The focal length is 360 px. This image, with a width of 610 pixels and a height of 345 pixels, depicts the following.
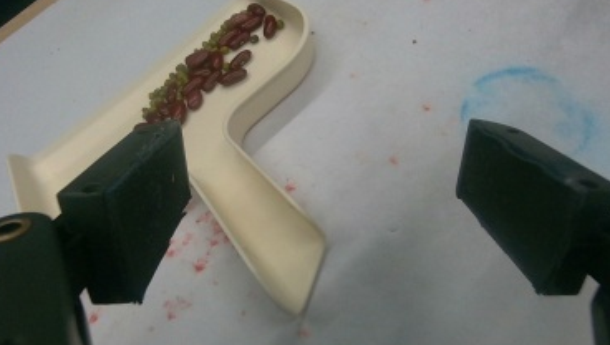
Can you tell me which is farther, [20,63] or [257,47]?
[20,63]

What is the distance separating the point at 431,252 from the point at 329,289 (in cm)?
3.9

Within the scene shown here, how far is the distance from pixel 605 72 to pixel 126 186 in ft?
0.57

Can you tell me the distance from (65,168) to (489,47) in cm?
23.7

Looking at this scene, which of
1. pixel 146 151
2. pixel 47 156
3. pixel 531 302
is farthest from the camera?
pixel 47 156

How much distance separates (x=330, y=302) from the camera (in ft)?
0.43

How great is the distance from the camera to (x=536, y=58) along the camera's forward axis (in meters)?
0.15

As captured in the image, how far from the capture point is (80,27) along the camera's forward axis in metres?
0.29

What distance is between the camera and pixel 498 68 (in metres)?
0.15

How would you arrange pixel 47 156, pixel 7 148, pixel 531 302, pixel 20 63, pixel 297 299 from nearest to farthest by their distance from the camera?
pixel 531 302, pixel 297 299, pixel 47 156, pixel 7 148, pixel 20 63

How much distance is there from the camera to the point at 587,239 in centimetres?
6.7

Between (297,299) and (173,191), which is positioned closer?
(173,191)

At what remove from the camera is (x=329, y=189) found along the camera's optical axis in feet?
0.50

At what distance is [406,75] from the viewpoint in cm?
16.8

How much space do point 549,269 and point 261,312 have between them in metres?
0.10

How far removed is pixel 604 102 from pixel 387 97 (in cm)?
8.2

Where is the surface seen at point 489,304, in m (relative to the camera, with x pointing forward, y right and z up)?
(0.115, 0.059, -0.042)

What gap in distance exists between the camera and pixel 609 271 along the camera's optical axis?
0.06 meters

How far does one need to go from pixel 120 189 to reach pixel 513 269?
0.388ft

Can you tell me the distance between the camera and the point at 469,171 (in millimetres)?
97

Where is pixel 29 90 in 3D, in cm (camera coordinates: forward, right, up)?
(27.0, -21.0, 6.2)

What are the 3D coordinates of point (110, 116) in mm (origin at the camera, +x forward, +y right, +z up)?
(221, -121, 35)

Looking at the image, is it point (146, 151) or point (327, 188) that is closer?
point (146, 151)
